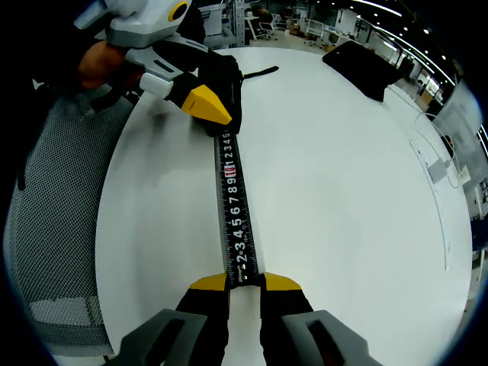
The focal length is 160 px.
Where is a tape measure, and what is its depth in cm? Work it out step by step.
Location: (236, 230)
Edges: (219, 212), (248, 208)
Apparent size = sqrt((248 - 219)^2 + (212 - 208)^2) = 29 px
True size: about 2.3 cm
Depth = focal length * true size / apparent size = 160 * 2.3 / 29 = 12.7 cm
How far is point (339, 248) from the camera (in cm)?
13.1
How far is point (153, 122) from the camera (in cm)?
20.3
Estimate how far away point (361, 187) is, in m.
0.156
